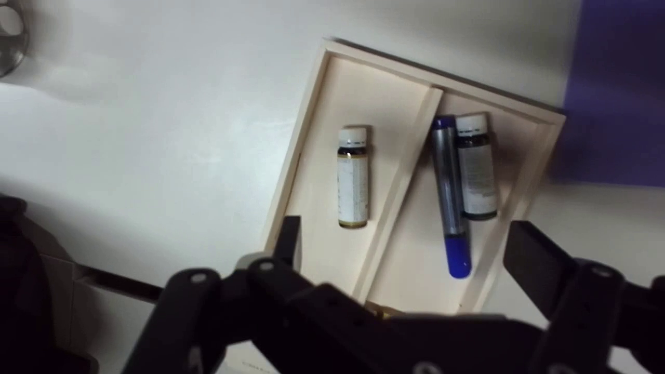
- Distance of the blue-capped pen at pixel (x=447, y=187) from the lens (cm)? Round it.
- I'd say 29 cm.
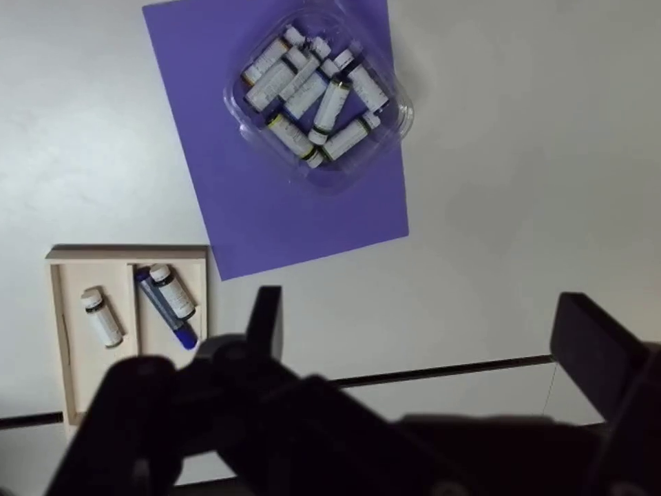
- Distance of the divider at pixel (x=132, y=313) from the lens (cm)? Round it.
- I'd say 64 cm.
